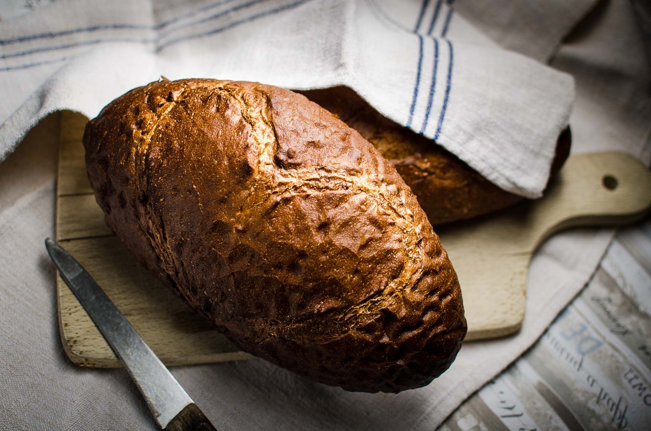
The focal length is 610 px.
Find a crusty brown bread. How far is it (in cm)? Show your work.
Location: (278, 230)
Edges: (104, 108), (453, 355)
Size in the image = √((453 − 104)² + (355 − 108)²) = 428 px
Physical size ≈ 25.0 cm
Distance = focal length × physical size / size in the image = 610 × 25.0 / 428 = 35.6 cm
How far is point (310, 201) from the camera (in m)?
0.34
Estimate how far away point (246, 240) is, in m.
0.34
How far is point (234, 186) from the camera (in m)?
0.35
